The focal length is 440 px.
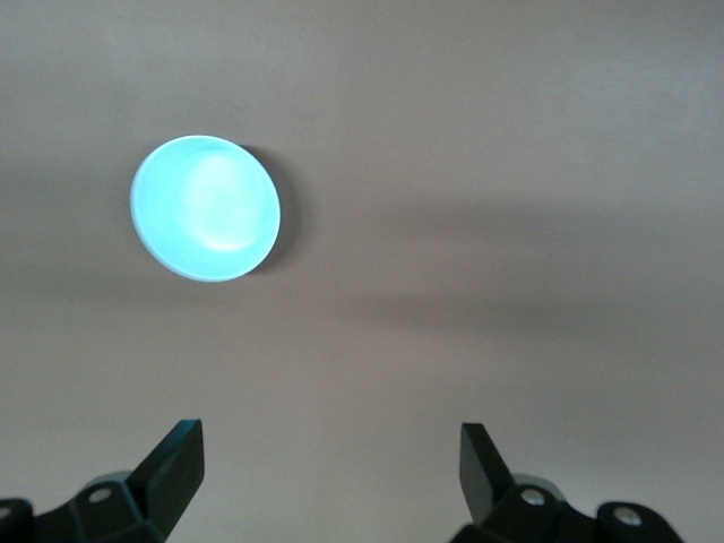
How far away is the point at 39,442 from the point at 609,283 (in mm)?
617

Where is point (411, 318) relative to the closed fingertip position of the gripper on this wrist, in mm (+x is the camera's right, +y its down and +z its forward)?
(56, -15, 267)

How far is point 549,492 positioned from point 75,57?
1.452 ft

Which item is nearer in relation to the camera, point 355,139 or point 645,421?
point 355,139

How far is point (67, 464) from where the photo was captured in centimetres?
47.9

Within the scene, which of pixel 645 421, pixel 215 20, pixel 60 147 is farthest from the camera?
pixel 645 421

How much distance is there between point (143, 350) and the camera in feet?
1.438

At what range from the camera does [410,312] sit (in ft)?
1.409

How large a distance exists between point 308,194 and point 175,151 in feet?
0.372

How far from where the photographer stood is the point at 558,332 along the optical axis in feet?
1.435

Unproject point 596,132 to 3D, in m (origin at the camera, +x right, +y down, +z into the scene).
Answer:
(0.202, -0.123, 0.379)

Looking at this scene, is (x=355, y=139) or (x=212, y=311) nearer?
(x=355, y=139)

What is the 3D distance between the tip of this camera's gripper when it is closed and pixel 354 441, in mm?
335

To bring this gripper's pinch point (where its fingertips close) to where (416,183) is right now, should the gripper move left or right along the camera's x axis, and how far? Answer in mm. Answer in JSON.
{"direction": "right", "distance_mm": 57}

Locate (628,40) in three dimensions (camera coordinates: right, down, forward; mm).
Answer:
(217, -192, 357)

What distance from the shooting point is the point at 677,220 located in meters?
0.404

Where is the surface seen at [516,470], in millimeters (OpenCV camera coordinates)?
(170, 221, 489)

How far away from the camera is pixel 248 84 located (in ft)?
1.195

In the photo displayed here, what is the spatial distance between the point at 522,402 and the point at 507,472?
1.239ft

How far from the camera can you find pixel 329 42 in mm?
355

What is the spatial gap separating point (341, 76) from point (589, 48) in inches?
8.15

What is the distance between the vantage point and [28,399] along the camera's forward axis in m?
0.454

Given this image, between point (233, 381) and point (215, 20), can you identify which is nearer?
point (215, 20)

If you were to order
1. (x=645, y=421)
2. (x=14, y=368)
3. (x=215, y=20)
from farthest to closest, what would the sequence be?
(x=645, y=421), (x=14, y=368), (x=215, y=20)

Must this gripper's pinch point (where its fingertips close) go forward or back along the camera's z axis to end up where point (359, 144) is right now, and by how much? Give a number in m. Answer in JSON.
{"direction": "forward", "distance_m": 0.216}

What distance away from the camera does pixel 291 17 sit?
13.74 inches

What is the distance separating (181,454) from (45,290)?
38.2cm
